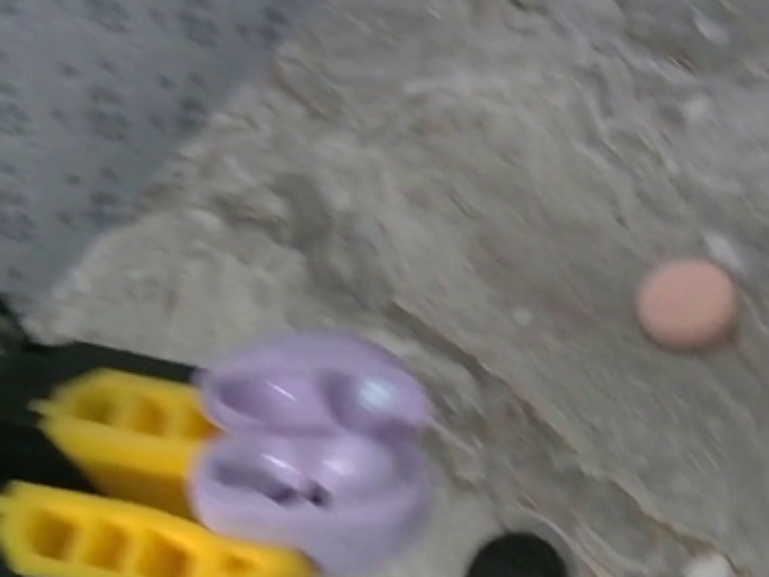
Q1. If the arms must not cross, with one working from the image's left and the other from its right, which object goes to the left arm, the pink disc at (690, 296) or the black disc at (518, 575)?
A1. the black disc

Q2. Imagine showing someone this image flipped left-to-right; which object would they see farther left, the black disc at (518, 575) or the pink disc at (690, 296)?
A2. the pink disc

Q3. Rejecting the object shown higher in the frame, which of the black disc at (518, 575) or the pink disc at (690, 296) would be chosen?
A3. the black disc

